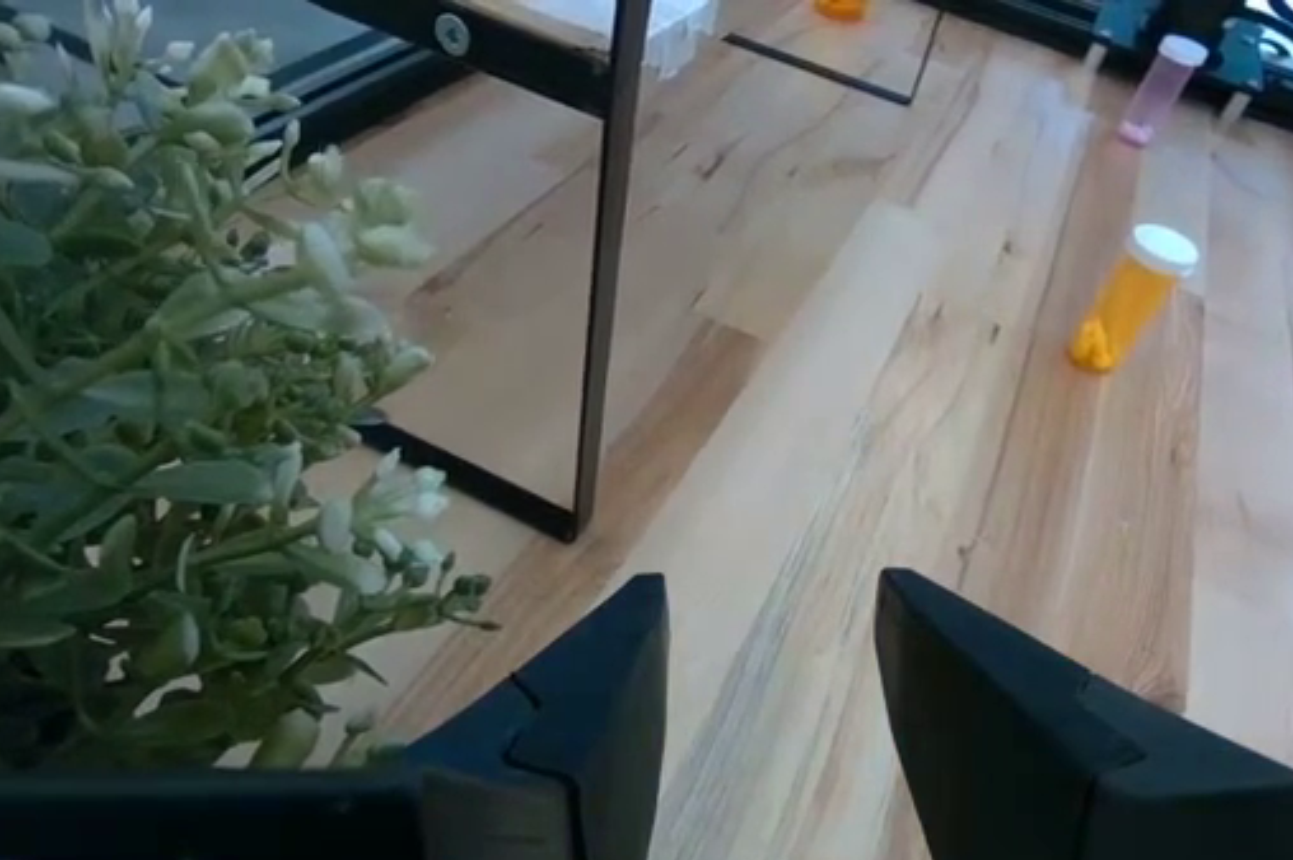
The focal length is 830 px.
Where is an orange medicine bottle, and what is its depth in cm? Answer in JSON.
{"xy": [1159, 258], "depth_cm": 31.9}
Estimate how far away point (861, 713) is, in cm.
23.5
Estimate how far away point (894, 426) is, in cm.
31.9
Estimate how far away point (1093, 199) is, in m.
0.477
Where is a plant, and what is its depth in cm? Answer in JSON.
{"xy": [131, 370], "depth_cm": 9.7}
